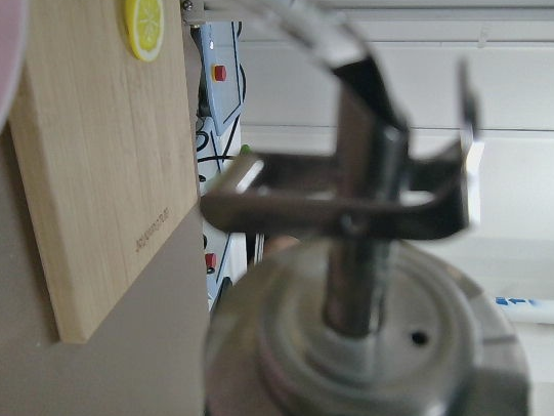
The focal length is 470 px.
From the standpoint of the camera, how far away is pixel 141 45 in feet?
1.134

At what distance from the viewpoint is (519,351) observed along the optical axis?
0.162 meters

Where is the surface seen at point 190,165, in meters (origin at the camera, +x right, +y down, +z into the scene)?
(-0.089, -0.044, 0.489)

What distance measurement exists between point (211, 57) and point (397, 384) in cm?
79.5

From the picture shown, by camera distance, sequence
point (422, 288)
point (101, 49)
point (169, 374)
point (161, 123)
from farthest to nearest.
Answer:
point (169, 374)
point (161, 123)
point (101, 49)
point (422, 288)

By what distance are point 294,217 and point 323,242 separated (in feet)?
0.153

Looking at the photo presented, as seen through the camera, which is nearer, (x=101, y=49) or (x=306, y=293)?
(x=306, y=293)

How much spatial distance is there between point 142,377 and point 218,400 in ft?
0.995

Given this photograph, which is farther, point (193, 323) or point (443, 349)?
point (193, 323)

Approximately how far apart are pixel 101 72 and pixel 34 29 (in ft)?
0.222

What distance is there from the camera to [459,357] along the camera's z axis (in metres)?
0.156

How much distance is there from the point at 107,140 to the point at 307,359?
0.734 feet

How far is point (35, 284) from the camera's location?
0.907 feet

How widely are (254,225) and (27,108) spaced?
0.166m

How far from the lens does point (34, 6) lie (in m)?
0.240

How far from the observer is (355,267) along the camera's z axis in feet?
0.478

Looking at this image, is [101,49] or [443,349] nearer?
[443,349]

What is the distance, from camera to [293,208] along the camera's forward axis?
142mm

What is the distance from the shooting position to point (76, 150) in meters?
0.284

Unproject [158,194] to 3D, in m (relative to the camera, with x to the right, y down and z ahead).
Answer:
(-0.101, -0.012, 0.407)

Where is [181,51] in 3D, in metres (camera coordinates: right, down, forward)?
(-0.091, -0.149, 0.449)

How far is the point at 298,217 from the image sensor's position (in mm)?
141

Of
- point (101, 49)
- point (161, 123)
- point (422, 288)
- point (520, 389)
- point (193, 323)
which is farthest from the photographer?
point (193, 323)
